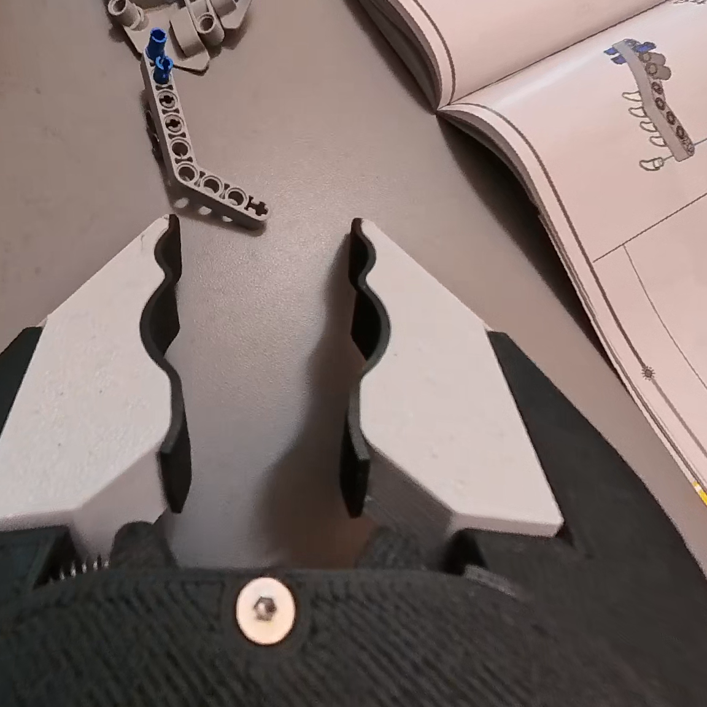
> Under 100 millimeters from the camera, point (548,198)? True or false?
False
> Of point (438,536) and point (18,106), which has the smaller depth?
point (438,536)
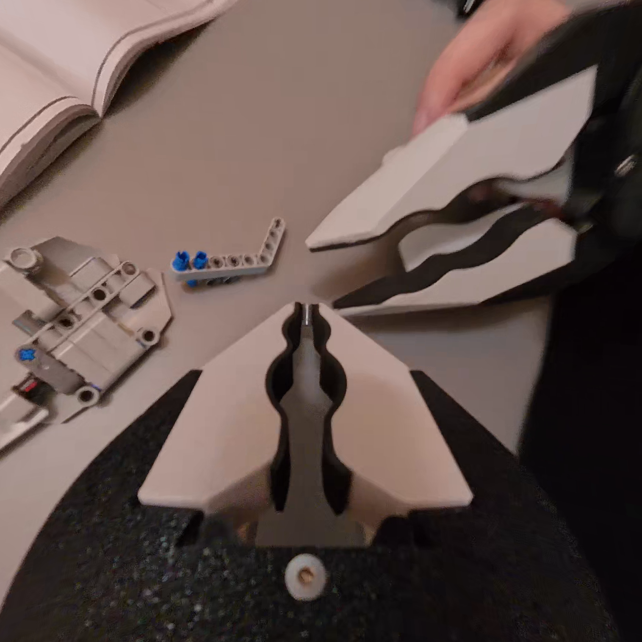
> Under 100 millimeters from the camera, the grey bent beam at (230,262)? True or false?
False
> Of the open instruction book at (34,46) and the larger grey assembly at (78,323), which has the smaller depth?
larger grey assembly
